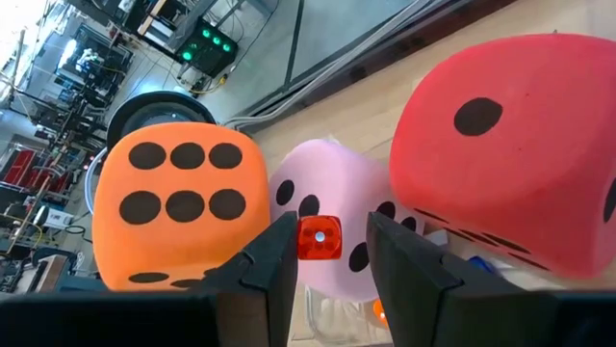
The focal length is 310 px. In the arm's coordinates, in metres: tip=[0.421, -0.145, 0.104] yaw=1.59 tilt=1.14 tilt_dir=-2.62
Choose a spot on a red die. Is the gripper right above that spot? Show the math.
Red die: at (320, 240)
Going straight down, the gripper lands at: (336, 225)
Error right in the image ≈ 0.000 m
Error up in the image ≈ -0.007 m
Image right, in the arm's axes = (cos(yaw), sin(yaw)) = (cos(1.59), sin(1.59)) = (-0.019, 1.000)
Image up, in the arm's axes = (-sin(yaw), cos(yaw)) = (-1.000, -0.019)
Move = error right × image right + error up × image up = 0.000 × (-0.019, 1.000) + (-0.007) × (-1.000, -0.019) = (0.007, 0.000) m
Goal = tip + move = (0.421, -0.145) + (0.007, 0.000) = (0.428, -0.145) m
Distance to move = √(0.007² + 0.000²) = 0.007 m
Lined up (within 0.02 m)? 0.007 < 0.02, so yes
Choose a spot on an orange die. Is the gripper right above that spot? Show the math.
Orange die: at (183, 202)
Going straight down, the gripper lands at: (336, 225)
Error right in the image ≈ -0.068 m
Error up in the image ≈ 0.023 m
Image right, in the arm's axes = (cos(yaw), sin(yaw)) = (cos(1.59), sin(1.59)) = (-0.019, 1.000)
Image up, in the arm's axes = (-sin(yaw), cos(yaw)) = (-1.000, -0.019)
Move = error right × image right + error up × image up = -0.068 × (-0.019, 1.000) + 0.023 × (-1.000, -0.019) = (-0.022, -0.068) m
Goal = tip + move = (0.421, -0.145) + (-0.022, -0.068) = (0.399, -0.213) m
Distance to move = √((-0.022)² + (-0.068)²) = 0.071 m
Lined up (within 0.02 m)? 0.071 ≥ 0.02, so no
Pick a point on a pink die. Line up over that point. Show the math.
Pink die: at (328, 182)
Going straight down, the gripper lands at: (336, 225)
Error right in the image ≈ -0.032 m
Error up in the image ≈ 0.045 m
Image right, in the arm's axes = (cos(yaw), sin(yaw)) = (cos(1.59), sin(1.59)) = (-0.019, 1.000)
Image up, in the arm's axes = (-sin(yaw), cos(yaw)) = (-1.000, -0.019)
Move = error right × image right + error up × image up = -0.032 × (-0.019, 1.000) + 0.045 × (-1.000, -0.019) = (-0.044, -0.033) m
Goal = tip + move = (0.421, -0.145) + (-0.044, -0.033) = (0.377, -0.178) m
Distance to move = √((-0.044)² + (-0.033)²) = 0.055 m
Lined up before the move (within 0.02 m)? 0.055 ≥ 0.02, so no
